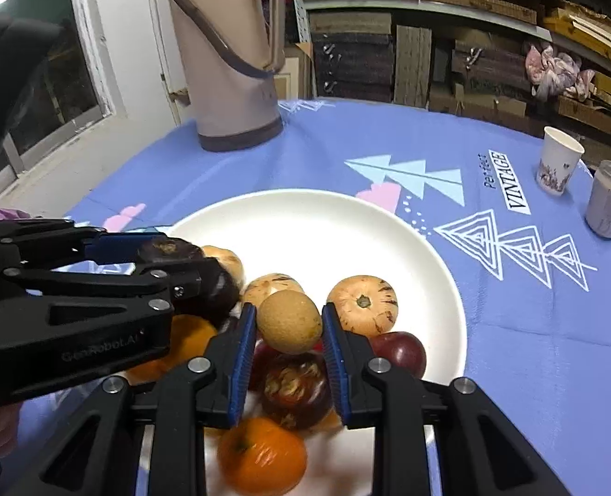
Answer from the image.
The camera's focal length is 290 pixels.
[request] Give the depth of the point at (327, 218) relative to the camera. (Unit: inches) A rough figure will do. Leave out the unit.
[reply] 10
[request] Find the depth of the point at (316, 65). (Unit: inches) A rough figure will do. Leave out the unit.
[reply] 46
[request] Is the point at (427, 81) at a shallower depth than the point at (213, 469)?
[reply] no
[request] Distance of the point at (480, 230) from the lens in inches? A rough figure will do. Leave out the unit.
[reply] 10
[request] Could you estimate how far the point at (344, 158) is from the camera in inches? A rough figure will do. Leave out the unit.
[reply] 15
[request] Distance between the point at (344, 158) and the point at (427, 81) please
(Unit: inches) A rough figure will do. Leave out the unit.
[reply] 41
